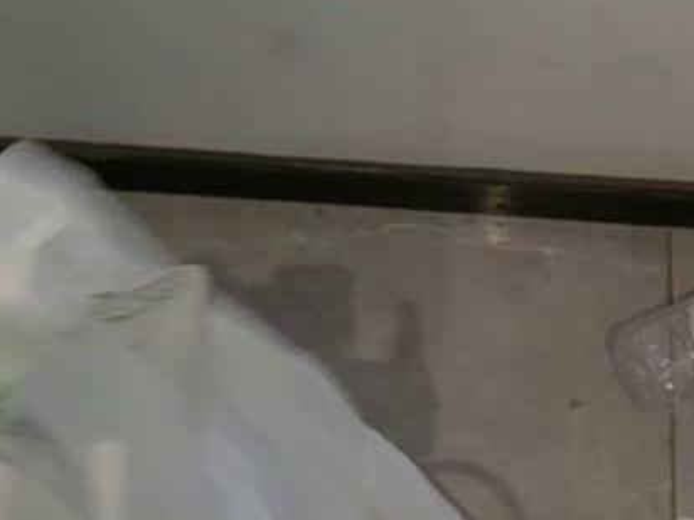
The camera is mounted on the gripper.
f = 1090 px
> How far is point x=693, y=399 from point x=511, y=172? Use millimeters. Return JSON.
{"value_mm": 197}
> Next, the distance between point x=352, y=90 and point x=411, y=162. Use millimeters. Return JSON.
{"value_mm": 90}
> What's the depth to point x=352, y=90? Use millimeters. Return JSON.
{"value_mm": 684}
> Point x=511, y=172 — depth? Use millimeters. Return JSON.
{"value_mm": 752}
